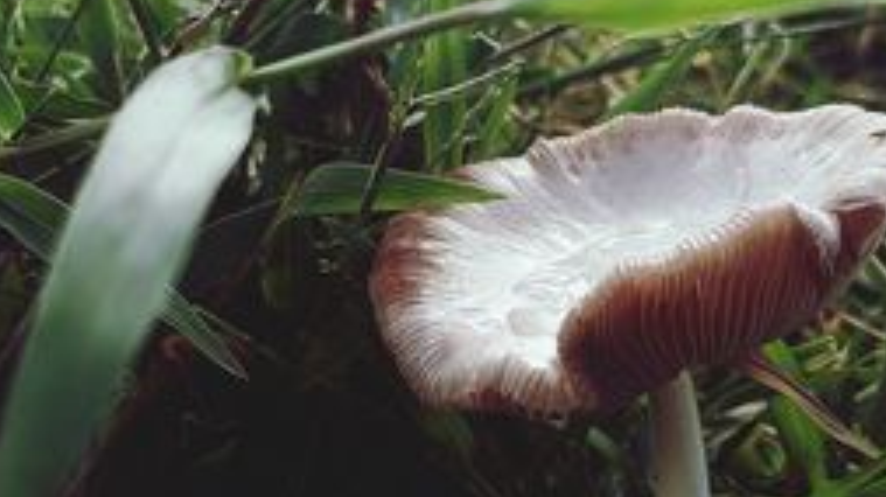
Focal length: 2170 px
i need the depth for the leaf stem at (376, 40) About 22.7 cm from the camera.
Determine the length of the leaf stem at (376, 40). It's 2.8 cm long.
